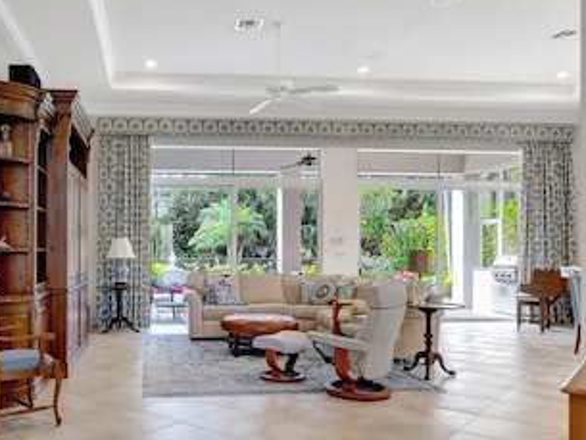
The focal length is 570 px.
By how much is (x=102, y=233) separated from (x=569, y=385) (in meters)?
7.06

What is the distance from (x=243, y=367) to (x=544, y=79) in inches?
240

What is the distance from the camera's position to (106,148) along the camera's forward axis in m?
7.90

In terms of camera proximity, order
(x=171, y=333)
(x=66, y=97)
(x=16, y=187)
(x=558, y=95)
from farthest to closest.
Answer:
(x=558, y=95), (x=171, y=333), (x=66, y=97), (x=16, y=187)

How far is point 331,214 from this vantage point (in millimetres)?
9000

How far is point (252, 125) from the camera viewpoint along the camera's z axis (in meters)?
8.42

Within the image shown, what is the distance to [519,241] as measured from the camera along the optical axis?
31.5ft

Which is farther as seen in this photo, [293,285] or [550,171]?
[550,171]

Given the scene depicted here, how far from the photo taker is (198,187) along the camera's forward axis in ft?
29.0

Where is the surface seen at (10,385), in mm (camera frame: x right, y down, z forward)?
(-2093, 1224, 3887)

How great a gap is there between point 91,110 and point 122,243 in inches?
78.5

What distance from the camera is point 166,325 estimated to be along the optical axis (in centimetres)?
831

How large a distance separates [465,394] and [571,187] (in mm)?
5901

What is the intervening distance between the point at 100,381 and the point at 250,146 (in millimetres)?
4787

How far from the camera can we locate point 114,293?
7.83m

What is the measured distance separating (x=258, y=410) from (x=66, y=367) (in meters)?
1.99

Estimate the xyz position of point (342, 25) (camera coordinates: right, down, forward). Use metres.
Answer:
(0.47, -2.03, 6.17)

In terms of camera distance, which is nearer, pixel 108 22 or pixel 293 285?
pixel 108 22

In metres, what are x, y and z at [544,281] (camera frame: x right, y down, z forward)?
(3.49, 0.89, 8.75)

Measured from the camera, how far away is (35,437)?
3.30 m

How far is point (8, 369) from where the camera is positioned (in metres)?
3.39

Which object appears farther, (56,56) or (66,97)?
(56,56)

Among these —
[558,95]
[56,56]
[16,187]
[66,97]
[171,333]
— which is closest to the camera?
[16,187]
